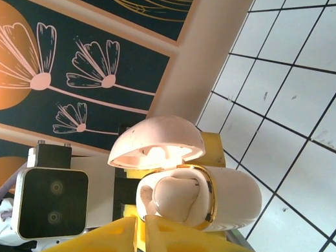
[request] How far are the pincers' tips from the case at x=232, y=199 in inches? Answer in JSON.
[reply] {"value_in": 1.3}
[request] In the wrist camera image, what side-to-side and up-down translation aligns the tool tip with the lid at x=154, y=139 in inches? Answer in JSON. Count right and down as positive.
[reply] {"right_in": 0.2, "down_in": -1.3}
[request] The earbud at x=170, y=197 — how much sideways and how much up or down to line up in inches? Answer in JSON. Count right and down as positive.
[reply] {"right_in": 0.4, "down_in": -0.5}
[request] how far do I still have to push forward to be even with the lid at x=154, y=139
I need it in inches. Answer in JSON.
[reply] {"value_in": 0.2}
